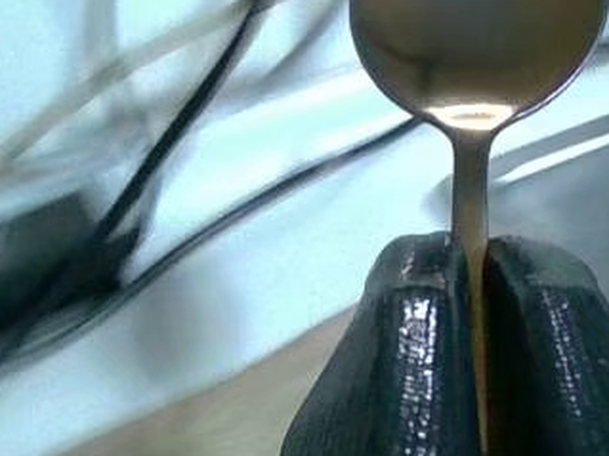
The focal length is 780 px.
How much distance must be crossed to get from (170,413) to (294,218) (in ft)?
0.362

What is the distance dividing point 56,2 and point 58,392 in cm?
15.3

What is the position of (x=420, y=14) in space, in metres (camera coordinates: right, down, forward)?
(0.019, -0.034, 0.122)

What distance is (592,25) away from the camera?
0.386ft

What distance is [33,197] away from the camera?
1.150 ft

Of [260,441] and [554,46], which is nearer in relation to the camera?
[554,46]

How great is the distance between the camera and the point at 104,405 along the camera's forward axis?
0.289m

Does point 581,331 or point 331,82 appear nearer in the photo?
point 581,331

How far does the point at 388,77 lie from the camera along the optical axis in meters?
0.125

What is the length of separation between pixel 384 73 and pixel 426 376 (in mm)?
70

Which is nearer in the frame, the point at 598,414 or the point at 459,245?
the point at 598,414

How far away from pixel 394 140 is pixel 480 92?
0.258 meters

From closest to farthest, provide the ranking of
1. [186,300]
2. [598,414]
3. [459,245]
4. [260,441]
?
[598,414], [459,245], [260,441], [186,300]

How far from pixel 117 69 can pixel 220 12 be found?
50 millimetres

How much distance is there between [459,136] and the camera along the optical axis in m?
0.122

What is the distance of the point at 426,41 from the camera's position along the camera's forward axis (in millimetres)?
122

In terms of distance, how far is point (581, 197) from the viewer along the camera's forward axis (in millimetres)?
311

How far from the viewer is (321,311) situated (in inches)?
11.66

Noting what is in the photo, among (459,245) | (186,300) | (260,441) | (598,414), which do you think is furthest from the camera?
(186,300)

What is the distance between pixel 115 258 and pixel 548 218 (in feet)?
0.598

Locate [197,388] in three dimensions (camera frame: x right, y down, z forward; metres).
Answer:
(-0.037, 0.057, 0.282)

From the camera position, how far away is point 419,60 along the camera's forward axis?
0.123 meters

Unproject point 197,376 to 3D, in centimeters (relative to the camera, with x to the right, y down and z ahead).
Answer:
(-3.7, 5.4, 28.8)
